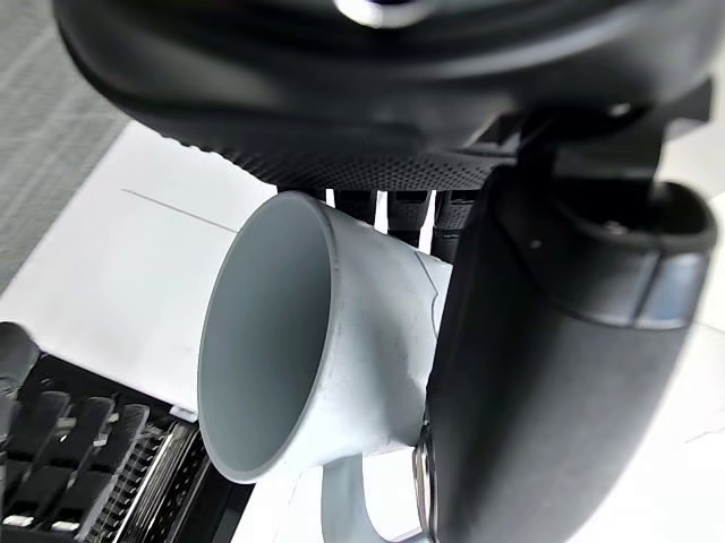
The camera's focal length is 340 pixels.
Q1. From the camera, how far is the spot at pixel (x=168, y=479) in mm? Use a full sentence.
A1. Seen from the camera, the spot at pixel (x=168, y=479) lies at a depth of 677 millimetres.

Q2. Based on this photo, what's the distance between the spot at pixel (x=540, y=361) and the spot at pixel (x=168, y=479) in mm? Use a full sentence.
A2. The Euclidean distance from the spot at pixel (x=540, y=361) to the spot at pixel (x=168, y=479) measures 862 millimetres.

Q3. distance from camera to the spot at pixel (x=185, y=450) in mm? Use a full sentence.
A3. In this image, the depth of the spot at pixel (x=185, y=450) is roughly 694 millimetres.

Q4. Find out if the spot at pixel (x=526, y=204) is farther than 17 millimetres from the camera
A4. yes

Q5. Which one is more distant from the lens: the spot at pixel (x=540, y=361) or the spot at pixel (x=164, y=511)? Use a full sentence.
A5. Depth comparison of the spot at pixel (x=540, y=361) and the spot at pixel (x=164, y=511): the farther is the spot at pixel (x=164, y=511).

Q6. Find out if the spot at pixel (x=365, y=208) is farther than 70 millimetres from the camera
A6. yes

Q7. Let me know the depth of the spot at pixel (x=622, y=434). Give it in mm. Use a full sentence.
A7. The camera depth at the spot at pixel (x=622, y=434) is 45 millimetres.

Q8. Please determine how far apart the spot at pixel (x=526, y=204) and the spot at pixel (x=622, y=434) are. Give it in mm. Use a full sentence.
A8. The Euclidean distance from the spot at pixel (x=526, y=204) to the spot at pixel (x=622, y=434) measures 33 millimetres.

